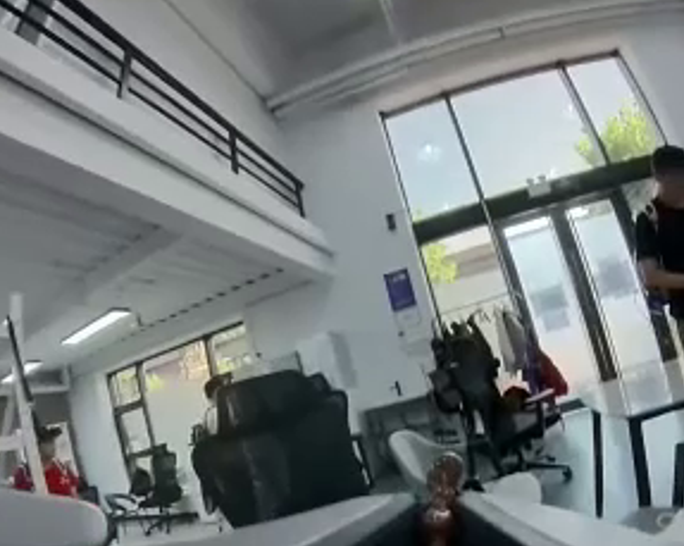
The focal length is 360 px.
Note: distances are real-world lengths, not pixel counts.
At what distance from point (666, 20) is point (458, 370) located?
561.1 cm

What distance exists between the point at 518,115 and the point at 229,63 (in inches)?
140.35

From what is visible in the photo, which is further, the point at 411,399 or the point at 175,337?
the point at 175,337

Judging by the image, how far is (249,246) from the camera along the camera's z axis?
303.8 centimetres

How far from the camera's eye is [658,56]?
319.1 centimetres

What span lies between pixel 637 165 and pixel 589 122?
803 mm

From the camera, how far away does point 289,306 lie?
4.462m

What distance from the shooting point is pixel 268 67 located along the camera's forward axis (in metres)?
4.661

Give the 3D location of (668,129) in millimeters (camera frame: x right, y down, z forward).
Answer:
(3641, -1860, 3020)

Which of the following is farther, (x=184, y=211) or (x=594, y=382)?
(x=594, y=382)

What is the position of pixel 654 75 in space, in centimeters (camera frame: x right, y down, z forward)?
(366.0, -268.5, 319.2)

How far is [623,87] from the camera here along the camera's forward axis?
355.8 cm

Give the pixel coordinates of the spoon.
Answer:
[437,485]

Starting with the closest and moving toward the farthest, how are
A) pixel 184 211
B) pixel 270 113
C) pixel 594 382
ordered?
pixel 184 211 < pixel 594 382 < pixel 270 113

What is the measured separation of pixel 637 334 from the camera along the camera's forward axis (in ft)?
9.806

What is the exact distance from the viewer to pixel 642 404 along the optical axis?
32.32 inches

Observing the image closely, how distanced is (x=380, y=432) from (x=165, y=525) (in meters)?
3.289

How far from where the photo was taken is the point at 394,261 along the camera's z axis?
406.2 centimetres
